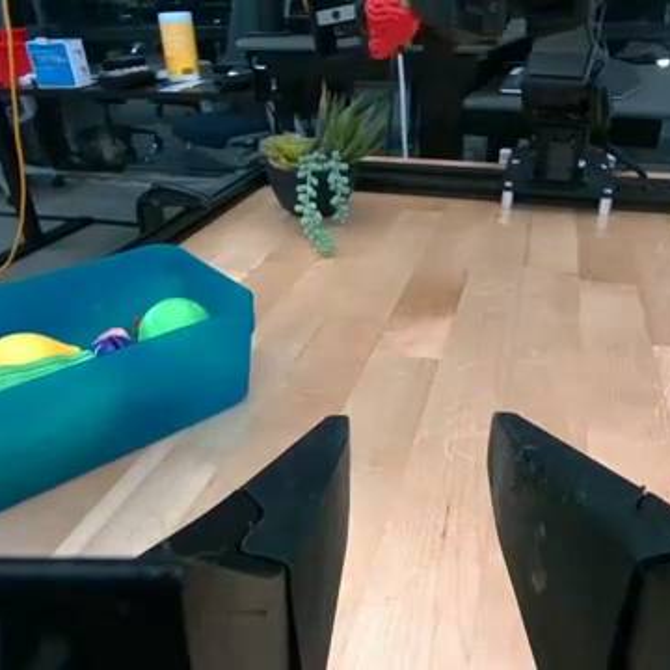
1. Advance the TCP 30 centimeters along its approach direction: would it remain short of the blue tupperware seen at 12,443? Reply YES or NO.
NO
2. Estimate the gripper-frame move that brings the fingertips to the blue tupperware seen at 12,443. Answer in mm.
left: 174 millimeters, then down: 86 millimeters, then forward: 150 millimeters
